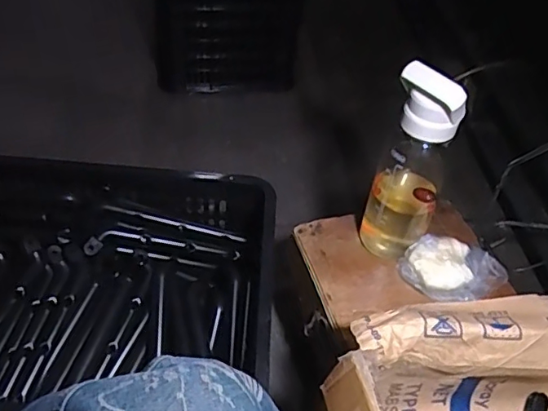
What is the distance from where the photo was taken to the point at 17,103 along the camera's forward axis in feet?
4.365

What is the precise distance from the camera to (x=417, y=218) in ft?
2.401

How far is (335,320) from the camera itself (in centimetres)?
72.1

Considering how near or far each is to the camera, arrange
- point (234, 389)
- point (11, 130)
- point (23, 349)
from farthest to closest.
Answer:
1. point (11, 130)
2. point (23, 349)
3. point (234, 389)

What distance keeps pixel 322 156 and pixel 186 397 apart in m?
0.935

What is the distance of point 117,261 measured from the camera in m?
0.756

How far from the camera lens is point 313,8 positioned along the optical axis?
1.282m

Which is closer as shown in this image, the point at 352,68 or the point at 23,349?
the point at 23,349

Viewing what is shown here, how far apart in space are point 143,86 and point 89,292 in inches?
27.70

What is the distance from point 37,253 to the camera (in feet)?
2.369

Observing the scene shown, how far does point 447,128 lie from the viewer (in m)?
0.632

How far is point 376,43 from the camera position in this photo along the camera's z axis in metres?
1.503

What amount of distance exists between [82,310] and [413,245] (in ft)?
1.460

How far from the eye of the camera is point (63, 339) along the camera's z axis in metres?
0.694

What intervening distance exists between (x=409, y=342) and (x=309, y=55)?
98.9 cm

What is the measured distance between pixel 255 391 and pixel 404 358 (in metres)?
0.178

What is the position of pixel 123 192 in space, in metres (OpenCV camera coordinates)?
(-0.217, -0.018, 0.797)

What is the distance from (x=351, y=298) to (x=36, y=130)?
99.3 centimetres

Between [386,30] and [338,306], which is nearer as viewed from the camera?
[338,306]

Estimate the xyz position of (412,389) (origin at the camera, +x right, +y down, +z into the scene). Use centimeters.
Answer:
(15.6, 20.8, 62.5)

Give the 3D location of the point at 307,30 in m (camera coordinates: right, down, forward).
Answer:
(0.081, -0.420, 1.327)

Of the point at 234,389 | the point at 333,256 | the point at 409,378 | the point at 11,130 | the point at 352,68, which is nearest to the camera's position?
the point at 234,389

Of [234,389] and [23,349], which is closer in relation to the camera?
[234,389]
